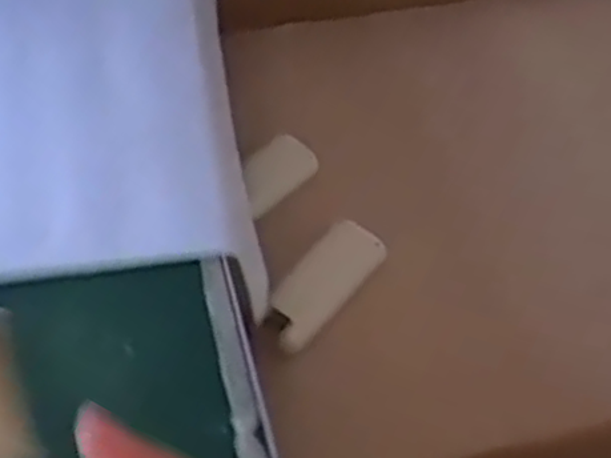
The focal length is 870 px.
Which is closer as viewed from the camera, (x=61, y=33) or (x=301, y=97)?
(x=61, y=33)

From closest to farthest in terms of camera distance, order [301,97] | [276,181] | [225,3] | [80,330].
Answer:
1. [80,330]
2. [276,181]
3. [225,3]
4. [301,97]

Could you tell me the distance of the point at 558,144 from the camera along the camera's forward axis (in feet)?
2.69

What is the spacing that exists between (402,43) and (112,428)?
56.9 cm

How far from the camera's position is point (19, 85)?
49.3cm

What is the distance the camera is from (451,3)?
0.76 metres

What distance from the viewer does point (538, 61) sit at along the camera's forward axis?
29.84 inches

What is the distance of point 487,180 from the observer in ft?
2.84

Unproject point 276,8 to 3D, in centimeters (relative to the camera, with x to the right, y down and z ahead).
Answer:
(-2.4, -18.3, 72.1)

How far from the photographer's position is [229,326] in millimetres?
410

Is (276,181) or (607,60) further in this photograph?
(607,60)

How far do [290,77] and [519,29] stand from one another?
0.21 meters

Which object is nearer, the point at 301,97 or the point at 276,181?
the point at 276,181

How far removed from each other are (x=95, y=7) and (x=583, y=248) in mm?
579

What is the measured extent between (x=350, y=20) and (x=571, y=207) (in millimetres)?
308

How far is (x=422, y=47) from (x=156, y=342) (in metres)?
0.44

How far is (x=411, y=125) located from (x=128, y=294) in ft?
1.48

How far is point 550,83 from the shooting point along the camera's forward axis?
0.77 meters

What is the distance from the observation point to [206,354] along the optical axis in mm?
404

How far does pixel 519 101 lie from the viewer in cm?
79.4

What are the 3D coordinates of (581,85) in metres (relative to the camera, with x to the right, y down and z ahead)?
(0.248, -0.129, 0.785)

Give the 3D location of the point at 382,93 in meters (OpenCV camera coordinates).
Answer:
(0.070, -0.122, 0.787)

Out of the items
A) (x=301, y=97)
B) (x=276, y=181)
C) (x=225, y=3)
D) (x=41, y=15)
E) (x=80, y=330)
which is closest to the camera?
(x=80, y=330)
